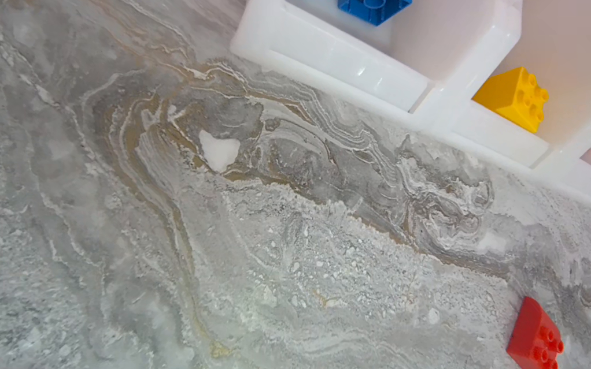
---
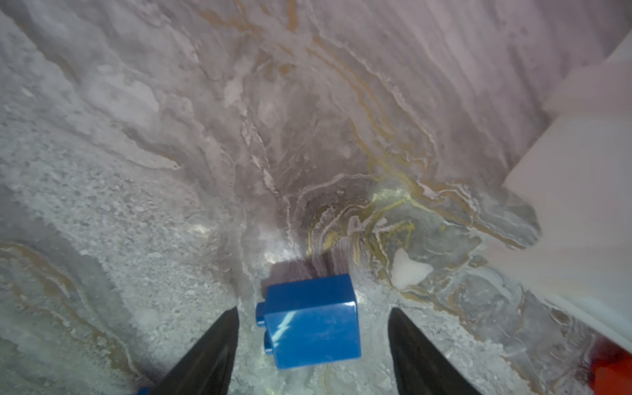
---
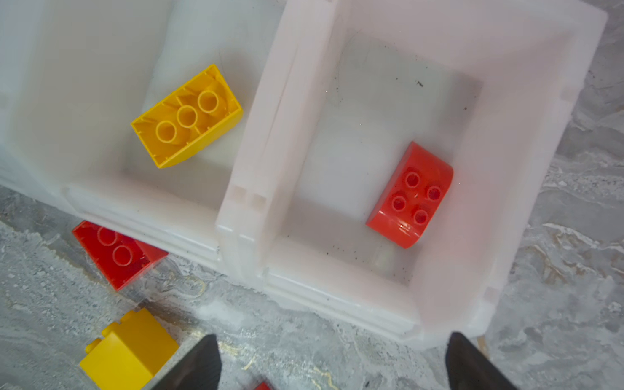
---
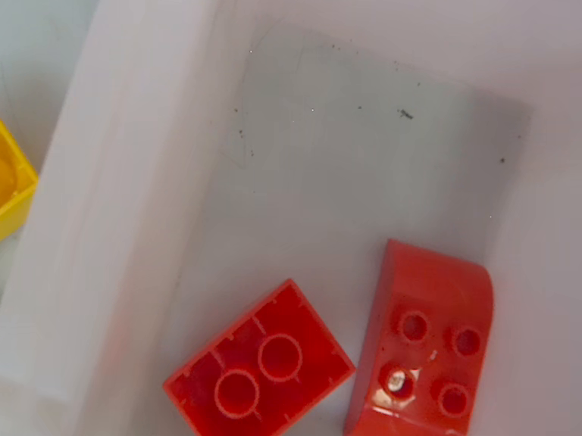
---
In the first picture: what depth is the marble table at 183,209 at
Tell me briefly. Maybe 18.8 cm.
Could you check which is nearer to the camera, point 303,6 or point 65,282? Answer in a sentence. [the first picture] That's point 65,282.
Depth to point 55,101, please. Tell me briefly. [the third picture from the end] Estimated at 7.5 cm.
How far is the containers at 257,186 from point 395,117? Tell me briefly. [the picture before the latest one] roughly 11.6 cm
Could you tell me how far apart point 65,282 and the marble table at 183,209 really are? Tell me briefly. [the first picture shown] Approximately 5.5 cm.
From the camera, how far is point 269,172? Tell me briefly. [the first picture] Roughly 21.1 cm.
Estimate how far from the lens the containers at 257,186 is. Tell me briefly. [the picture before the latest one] Around 12.7 cm.
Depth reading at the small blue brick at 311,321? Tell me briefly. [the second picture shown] Looks like 9.1 cm.
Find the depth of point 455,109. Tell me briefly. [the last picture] Roughly 18.0 cm from the viewpoint.
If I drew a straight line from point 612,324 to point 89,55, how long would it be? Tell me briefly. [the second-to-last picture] Somewhere around 37.5 cm.
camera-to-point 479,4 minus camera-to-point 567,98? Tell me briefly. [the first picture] -6.7 cm.
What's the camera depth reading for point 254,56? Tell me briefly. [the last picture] Roughly 17.9 cm from the viewpoint.
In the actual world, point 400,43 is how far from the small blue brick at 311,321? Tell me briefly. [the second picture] Straight line: 10.2 cm.
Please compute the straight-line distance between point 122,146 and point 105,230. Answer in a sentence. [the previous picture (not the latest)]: It's about 5.5 cm.
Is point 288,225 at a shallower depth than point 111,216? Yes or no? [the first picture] no
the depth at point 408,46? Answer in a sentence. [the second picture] It's roughly 7.4 cm from the lens.
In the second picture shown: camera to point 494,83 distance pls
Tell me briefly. Maybe 7.9 cm.
